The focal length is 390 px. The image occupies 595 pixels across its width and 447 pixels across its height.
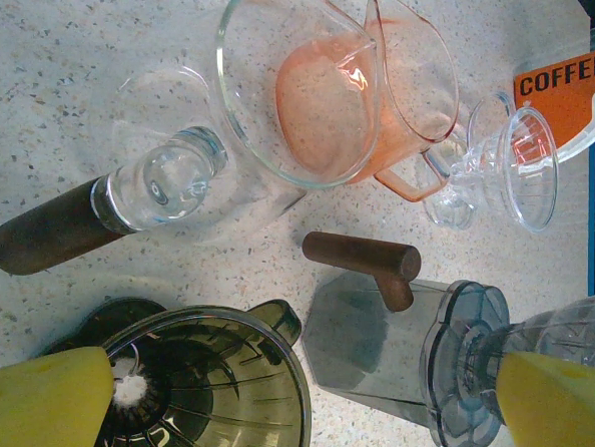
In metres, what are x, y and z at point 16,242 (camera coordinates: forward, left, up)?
(0.131, 0.096, -0.006)

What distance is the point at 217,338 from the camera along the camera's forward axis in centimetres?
16.2

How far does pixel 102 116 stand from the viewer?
199mm

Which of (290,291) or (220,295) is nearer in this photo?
(220,295)

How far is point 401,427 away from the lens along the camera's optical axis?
0.329 meters

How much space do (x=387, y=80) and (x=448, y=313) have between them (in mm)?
125

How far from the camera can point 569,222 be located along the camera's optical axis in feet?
1.959

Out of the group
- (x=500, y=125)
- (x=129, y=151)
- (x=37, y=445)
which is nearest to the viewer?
(x=37, y=445)

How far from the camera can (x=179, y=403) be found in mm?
197

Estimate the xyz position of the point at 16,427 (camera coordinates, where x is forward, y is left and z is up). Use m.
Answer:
(0.064, 0.047, -0.034)

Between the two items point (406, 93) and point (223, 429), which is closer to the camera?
point (223, 429)

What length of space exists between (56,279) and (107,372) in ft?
0.371

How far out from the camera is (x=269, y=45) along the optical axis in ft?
0.871

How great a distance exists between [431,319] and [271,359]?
0.092m

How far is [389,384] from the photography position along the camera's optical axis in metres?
0.213

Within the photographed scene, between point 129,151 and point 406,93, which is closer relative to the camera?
point 129,151

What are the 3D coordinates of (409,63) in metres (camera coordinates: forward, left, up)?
(0.230, -0.066, 0.094)

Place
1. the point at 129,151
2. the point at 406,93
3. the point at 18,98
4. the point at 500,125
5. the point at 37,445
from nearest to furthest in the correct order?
1. the point at 37,445
2. the point at 18,98
3. the point at 129,151
4. the point at 406,93
5. the point at 500,125

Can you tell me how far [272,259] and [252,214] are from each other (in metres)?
0.032

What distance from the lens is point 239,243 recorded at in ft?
0.800

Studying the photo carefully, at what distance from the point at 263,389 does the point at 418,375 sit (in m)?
0.080

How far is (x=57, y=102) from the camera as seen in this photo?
18.7 centimetres
